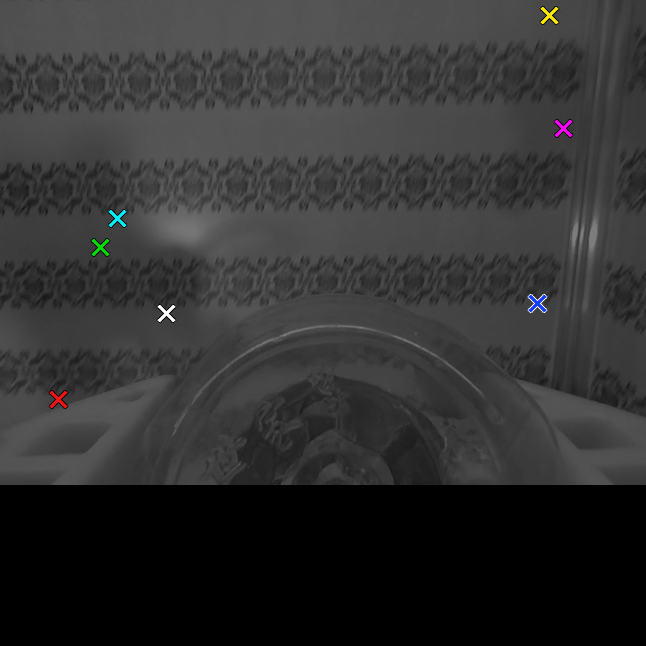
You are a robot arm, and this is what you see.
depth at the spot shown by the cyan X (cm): 54.1
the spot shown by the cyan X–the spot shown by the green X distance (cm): 5.0
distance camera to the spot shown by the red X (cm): 59.4
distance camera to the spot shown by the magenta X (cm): 50.5
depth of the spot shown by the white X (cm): 56.7
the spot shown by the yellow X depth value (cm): 48.1
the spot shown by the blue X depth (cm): 55.2
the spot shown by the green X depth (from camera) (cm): 54.9
